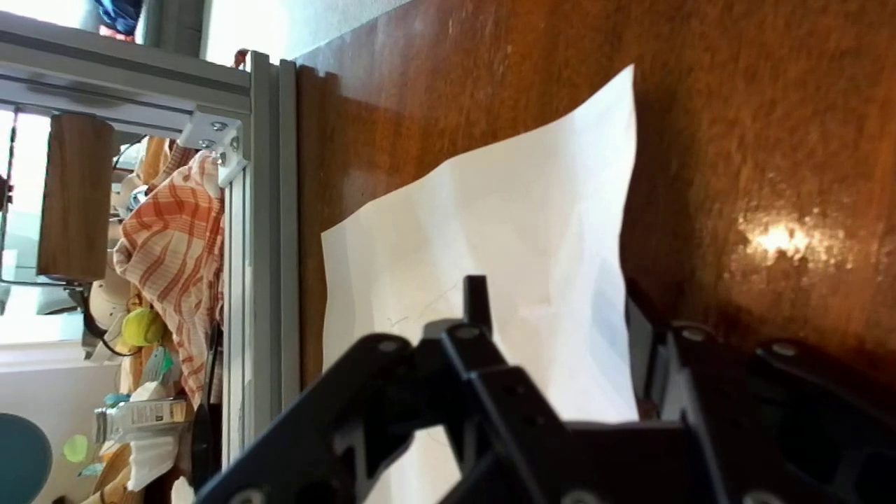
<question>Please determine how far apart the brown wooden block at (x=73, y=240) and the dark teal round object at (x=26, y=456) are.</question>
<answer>The distance from the brown wooden block at (x=73, y=240) to the dark teal round object at (x=26, y=456) is 5.8 in.</answer>
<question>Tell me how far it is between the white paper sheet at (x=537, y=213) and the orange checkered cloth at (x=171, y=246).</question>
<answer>The direct distance between the white paper sheet at (x=537, y=213) and the orange checkered cloth at (x=171, y=246) works out to 21.4 in.</answer>
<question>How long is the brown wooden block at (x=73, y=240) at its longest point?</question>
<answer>Lengthwise, the brown wooden block at (x=73, y=240) comes in at around 4.6 in.</answer>
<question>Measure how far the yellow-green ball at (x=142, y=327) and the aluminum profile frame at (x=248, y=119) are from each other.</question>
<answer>Measured point to point, the yellow-green ball at (x=142, y=327) and the aluminum profile frame at (x=248, y=119) are 24.6 in apart.</answer>
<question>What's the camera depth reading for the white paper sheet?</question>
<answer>The camera depth at the white paper sheet is 8.5 in.</answer>
